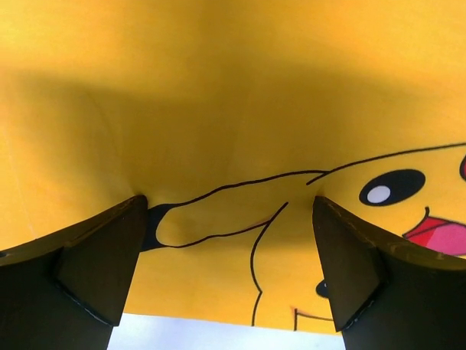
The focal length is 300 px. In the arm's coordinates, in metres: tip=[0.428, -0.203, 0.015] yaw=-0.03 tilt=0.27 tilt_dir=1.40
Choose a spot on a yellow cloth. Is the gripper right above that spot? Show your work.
Yellow cloth: at (172, 93)
Going straight down, the gripper lands at: (228, 202)
Error right in the picture ≈ -0.020 m
Error up in the picture ≈ 0.058 m
Picture right, in the arm's axes = (cos(yaw), sin(yaw)) = (cos(-0.03), sin(-0.03)) = (1.000, -0.030)
Picture up, in the arm's axes = (-sin(yaw), cos(yaw)) = (0.030, 1.000)
Move = error right · picture right + error up · picture up = -0.020 · (1.000, -0.030) + 0.058 · (0.030, 1.000) = (-0.018, 0.059) m
Goal = tip + move = (0.428, -0.203) + (-0.018, 0.059) = (0.410, -0.144) m
Distance to move = √((-0.018)² + 0.059²) = 0.062 m
Lined up (within 0.02 m)? 0.062 ≥ 0.02, so no
